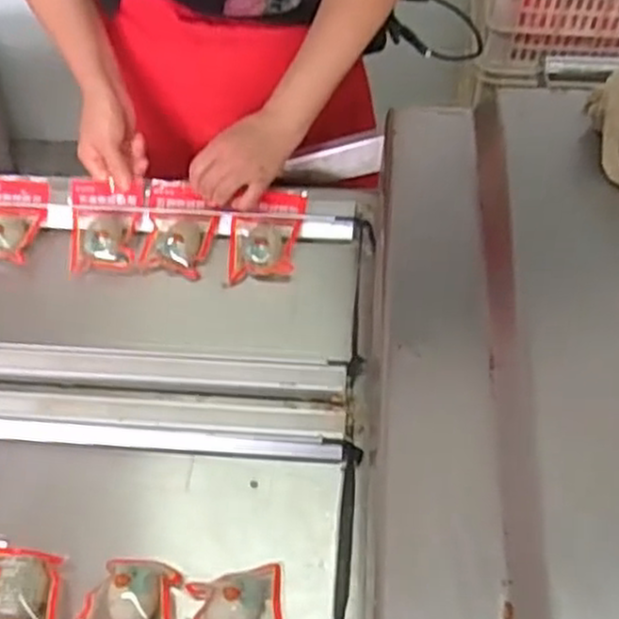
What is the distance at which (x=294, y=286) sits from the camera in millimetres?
953

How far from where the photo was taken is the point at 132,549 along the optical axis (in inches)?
28.61

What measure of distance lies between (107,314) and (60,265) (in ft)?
0.301

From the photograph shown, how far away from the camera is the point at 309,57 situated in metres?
0.934

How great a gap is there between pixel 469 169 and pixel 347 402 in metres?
0.288

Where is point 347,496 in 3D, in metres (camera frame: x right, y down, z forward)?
(0.038, 0.188, 0.742)

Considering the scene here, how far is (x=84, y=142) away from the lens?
964mm

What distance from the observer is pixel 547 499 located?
1.891 feet

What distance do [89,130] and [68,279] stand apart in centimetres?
19.1

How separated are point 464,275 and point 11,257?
56.5 centimetres

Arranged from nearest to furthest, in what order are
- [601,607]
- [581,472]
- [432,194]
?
[601,607], [581,472], [432,194]

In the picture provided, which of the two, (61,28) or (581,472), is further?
(61,28)

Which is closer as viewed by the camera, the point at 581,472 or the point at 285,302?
the point at 581,472

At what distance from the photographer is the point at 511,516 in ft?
1.917

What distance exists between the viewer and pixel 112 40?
101.7 cm

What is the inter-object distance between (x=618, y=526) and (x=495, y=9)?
1.314 metres

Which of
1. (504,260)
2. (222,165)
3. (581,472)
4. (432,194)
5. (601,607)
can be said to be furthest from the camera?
(222,165)

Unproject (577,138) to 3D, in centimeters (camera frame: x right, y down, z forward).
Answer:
(30.0, -19.1, 87.5)

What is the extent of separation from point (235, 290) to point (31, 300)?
27.4 centimetres

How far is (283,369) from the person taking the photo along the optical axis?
0.824 m

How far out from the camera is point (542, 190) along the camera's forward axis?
0.802 m

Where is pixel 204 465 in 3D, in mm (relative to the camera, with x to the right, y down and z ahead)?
(-111, 165, 779)

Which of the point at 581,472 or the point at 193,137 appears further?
the point at 193,137
